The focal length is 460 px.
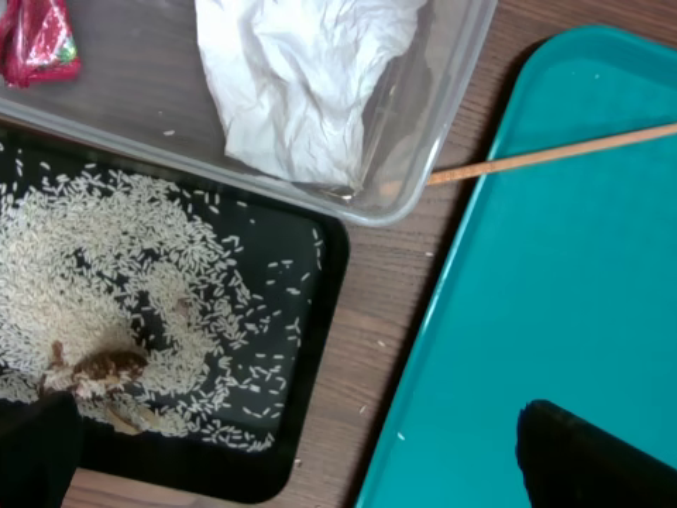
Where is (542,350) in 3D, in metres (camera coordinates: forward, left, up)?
(0.324, -0.139, -0.066)

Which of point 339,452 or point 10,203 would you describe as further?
point 339,452

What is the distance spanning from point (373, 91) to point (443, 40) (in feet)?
0.182

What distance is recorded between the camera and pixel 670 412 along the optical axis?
33.9 centimetres

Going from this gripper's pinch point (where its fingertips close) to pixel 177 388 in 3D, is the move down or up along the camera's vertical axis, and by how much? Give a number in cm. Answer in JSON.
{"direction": "down", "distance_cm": 5.7}

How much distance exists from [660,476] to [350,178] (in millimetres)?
233

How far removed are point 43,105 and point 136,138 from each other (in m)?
0.061

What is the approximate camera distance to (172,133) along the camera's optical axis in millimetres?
282

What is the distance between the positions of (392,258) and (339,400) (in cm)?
10.4

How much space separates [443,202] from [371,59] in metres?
0.103

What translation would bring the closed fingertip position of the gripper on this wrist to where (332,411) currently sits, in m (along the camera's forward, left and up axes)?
(0.222, -0.004, -0.075)

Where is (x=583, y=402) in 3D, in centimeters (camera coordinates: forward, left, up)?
(33.2, -17.0, -10.4)

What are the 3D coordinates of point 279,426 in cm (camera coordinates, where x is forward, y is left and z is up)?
(31.1, 4.1, -11.9)

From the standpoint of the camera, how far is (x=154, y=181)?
11.13 inches

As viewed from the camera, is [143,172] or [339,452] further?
[339,452]

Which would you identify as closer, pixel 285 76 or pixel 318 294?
pixel 285 76

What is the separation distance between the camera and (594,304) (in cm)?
32.4

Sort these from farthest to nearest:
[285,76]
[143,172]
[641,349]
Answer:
[641,349] → [143,172] → [285,76]

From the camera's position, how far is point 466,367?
1.050 ft

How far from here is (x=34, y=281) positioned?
28.1 cm

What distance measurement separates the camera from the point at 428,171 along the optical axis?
0.203 meters

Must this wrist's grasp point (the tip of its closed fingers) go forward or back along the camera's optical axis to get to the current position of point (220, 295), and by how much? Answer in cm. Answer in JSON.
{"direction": "forward", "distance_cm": 20.1}

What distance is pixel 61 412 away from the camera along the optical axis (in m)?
0.083

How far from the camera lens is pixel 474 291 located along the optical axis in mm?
315

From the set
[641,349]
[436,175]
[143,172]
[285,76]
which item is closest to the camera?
[285,76]

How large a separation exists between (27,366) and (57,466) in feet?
0.843

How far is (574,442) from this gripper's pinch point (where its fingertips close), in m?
0.051
